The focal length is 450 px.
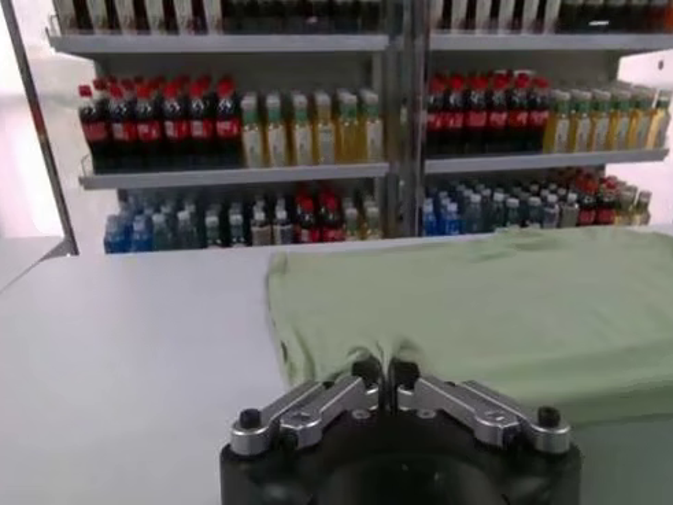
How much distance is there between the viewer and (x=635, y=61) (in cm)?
161.7

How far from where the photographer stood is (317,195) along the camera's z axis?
1.519m

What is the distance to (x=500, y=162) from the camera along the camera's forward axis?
1414mm

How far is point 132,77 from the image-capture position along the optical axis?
1.526 metres

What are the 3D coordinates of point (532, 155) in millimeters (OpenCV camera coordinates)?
(629, -309, 1421)

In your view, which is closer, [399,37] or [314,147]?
[399,37]

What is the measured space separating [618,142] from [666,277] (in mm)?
1228

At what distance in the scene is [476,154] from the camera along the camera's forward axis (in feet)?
4.696

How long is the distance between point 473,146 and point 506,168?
0.414ft

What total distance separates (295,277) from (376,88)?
1277 millimetres

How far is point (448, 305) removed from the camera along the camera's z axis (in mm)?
436

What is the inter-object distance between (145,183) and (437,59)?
3.476ft

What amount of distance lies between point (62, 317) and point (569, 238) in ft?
1.989

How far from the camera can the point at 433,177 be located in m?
1.675

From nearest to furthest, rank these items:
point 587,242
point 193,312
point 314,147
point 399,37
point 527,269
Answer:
point 193,312 < point 527,269 < point 587,242 < point 399,37 < point 314,147

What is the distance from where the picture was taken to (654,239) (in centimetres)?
56.6

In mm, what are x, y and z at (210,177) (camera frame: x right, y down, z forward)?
(-365, -217, 1335)

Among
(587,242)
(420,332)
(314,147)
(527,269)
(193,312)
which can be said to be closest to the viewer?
(420,332)

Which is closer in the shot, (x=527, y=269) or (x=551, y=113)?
(x=527, y=269)

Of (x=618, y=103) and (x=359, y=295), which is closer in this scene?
(x=359, y=295)

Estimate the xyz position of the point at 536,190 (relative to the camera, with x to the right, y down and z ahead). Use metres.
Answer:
(0.725, -0.225, 1.603)

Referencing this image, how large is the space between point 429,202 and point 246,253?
104.9cm

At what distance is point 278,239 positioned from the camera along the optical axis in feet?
4.717
